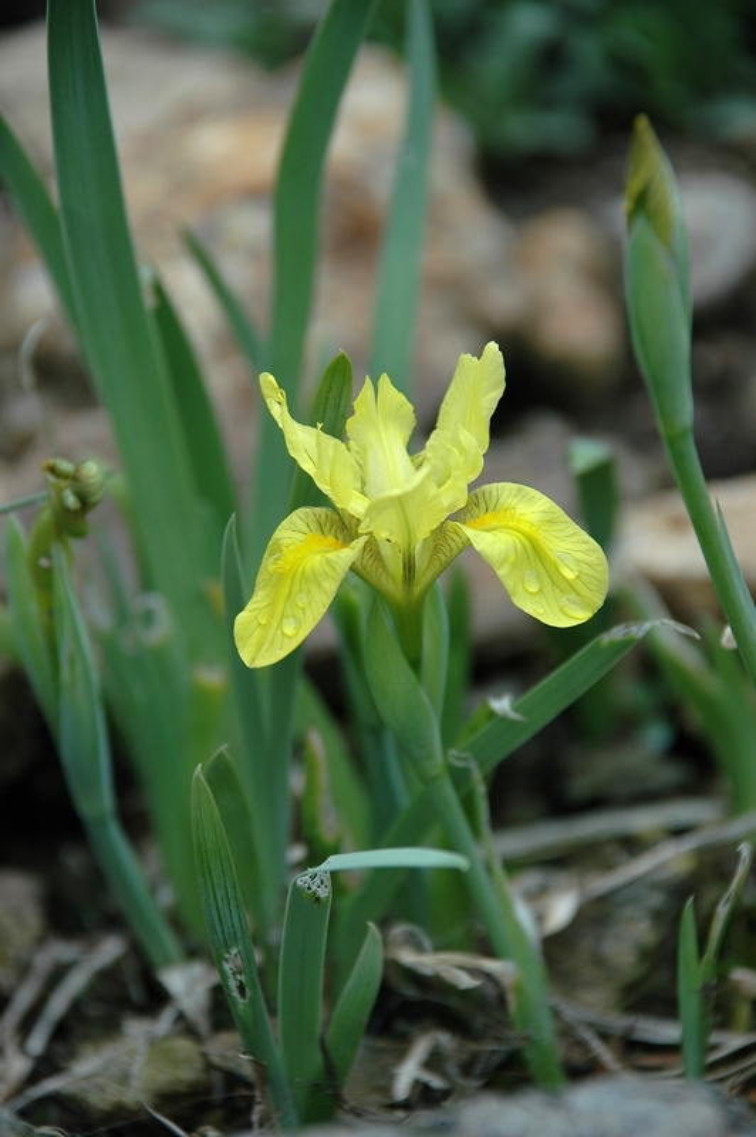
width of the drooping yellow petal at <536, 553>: 1.5 cm
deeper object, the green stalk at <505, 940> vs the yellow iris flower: The green stalk
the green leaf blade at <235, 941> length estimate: 6.1 cm
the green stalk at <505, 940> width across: 0.7 cm
